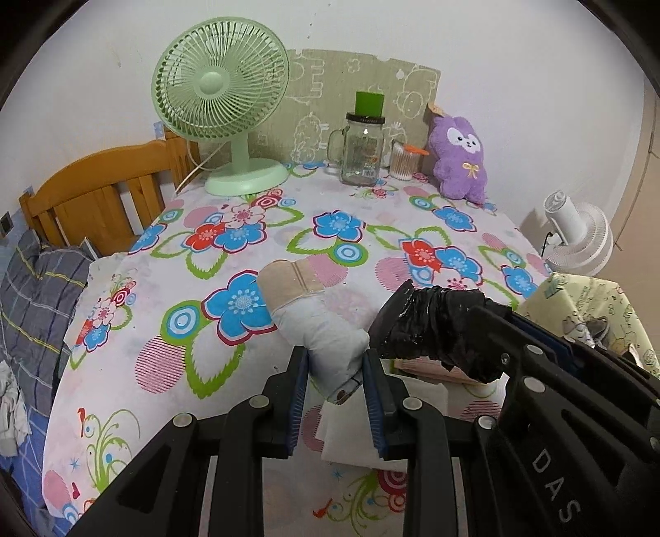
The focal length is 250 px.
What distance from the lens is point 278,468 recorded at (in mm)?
142

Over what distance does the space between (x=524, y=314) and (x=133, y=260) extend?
1.560 ft

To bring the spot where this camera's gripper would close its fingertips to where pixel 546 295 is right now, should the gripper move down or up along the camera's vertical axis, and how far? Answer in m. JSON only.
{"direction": "up", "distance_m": 0.029}

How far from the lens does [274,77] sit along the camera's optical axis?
0.861 feet

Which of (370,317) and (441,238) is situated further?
(441,238)

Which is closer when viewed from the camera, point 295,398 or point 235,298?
point 295,398

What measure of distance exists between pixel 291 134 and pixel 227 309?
46.0 centimetres

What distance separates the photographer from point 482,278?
0.297 meters

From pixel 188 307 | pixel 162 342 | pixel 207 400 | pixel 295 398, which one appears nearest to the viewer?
pixel 295 398

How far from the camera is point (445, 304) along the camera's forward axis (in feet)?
0.430

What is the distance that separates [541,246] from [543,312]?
88.8cm

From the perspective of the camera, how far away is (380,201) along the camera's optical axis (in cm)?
42.0

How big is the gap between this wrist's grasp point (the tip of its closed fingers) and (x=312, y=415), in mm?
74

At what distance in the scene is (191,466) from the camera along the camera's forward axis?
4.9cm

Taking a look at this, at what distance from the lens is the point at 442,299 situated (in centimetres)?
13.5

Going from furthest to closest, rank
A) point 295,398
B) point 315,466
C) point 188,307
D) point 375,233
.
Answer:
point 375,233 → point 188,307 → point 315,466 → point 295,398

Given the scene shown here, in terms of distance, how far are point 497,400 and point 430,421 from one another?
179 millimetres

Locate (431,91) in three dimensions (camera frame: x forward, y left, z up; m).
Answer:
(0.424, -0.230, 0.460)

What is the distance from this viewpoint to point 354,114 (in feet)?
1.241

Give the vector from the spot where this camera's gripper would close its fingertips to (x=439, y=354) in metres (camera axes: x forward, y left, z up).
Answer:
(0.004, -0.061, -0.003)

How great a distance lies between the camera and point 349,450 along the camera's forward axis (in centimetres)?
13.9

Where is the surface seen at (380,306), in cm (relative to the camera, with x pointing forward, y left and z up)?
(25.3, -4.8, -1.8)

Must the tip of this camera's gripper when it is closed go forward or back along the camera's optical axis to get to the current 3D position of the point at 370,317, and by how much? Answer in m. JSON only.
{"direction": "forward", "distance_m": 0.112}

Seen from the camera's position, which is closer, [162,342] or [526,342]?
[526,342]

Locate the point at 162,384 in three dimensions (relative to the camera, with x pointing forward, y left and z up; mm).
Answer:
(172, 148, -83)

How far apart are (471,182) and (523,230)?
1.548ft

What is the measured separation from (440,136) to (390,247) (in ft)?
1.118
